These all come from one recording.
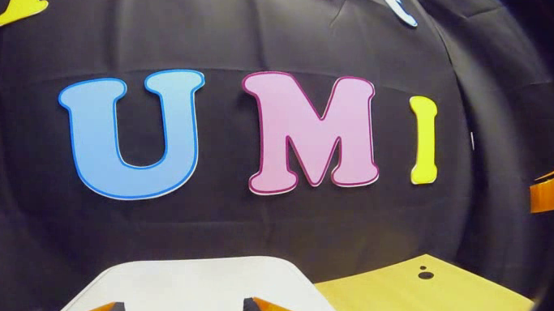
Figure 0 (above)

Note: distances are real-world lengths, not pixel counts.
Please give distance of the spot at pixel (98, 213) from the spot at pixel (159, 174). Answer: Around 193mm.
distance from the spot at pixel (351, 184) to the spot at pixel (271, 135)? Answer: Around 259mm.
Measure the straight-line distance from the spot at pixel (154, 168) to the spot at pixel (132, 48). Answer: Around 329mm.
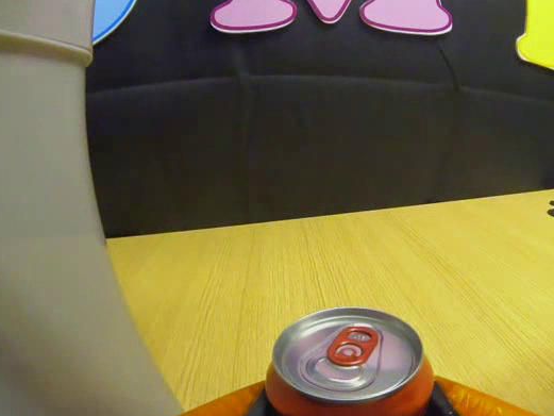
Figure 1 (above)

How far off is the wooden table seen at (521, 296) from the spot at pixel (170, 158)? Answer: Around 508mm.
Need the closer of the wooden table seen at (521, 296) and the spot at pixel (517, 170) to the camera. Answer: The wooden table seen at (521, 296).
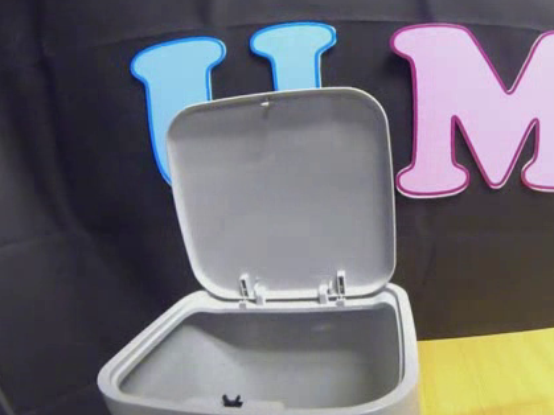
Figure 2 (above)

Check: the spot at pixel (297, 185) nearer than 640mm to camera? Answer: Yes.
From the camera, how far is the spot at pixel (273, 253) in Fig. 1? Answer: Around 451mm.
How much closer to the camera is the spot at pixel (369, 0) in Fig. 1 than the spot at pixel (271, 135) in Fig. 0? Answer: 197mm.
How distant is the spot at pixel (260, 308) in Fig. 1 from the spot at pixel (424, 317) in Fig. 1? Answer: Around 164mm.
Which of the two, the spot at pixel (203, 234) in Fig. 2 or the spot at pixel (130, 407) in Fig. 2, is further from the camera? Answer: The spot at pixel (203, 234) in Fig. 2.
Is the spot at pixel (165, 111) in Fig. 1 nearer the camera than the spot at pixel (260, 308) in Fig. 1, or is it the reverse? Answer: The spot at pixel (260, 308) in Fig. 1.
